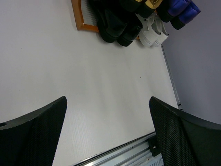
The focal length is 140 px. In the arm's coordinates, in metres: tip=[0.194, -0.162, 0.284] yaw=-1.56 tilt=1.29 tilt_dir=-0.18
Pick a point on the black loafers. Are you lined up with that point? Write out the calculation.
Black loafers: at (116, 24)
Spot straight below the gripper: (51, 120)
Offset right in the image ≈ 0.139 m
Offset up in the image ≈ 0.318 m
Image right, in the arm's axes = (cos(yaw), sin(yaw)) = (cos(-1.56), sin(-1.56)) = (0.011, -1.000)
Image up, in the arm's axes = (-sin(yaw), cos(yaw)) = (1.000, 0.011)
Move = offset right · image right + offset up · image up = 0.139 · (0.011, -1.000) + 0.318 · (1.000, 0.011) = (0.320, -0.136) m
Goal = tip + move = (0.194, -0.162) + (0.320, -0.136) = (0.514, -0.298) m
Distance to move = √(0.320² + (-0.136)²) = 0.348 m
Lined up (within 0.02 m)? 0.348 ≥ 0.02, so no
